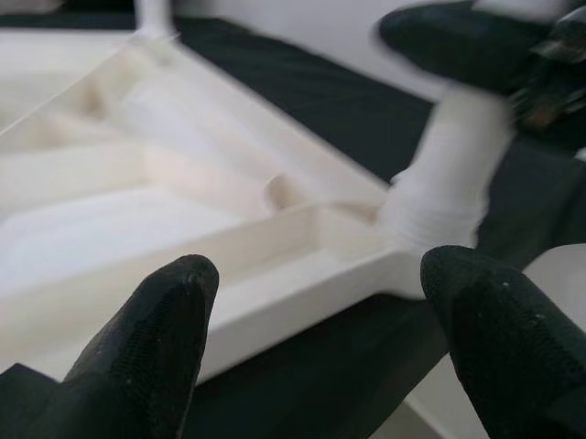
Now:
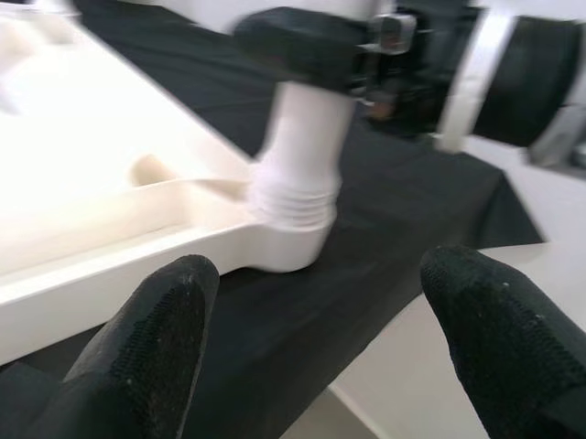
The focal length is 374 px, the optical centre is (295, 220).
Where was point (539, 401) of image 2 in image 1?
on the gripper
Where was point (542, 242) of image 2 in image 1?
out of view
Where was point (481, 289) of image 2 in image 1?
on the gripper
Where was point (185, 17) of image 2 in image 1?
[259, 29]
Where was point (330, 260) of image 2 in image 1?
hidden
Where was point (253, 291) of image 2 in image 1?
[392, 318]
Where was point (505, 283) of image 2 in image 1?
on the gripper
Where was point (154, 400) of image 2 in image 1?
on the gripper
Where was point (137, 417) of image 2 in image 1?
on the gripper
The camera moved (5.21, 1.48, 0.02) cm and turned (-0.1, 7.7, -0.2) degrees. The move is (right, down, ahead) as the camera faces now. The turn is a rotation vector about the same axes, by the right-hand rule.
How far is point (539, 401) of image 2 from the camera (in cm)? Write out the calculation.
In image 1: it moves with the camera, so can't triangulate
Depth ≈ 6.1 cm
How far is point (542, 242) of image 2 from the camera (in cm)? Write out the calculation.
In image 1: out of view, so can't triangulate
Depth ≈ 47.5 cm
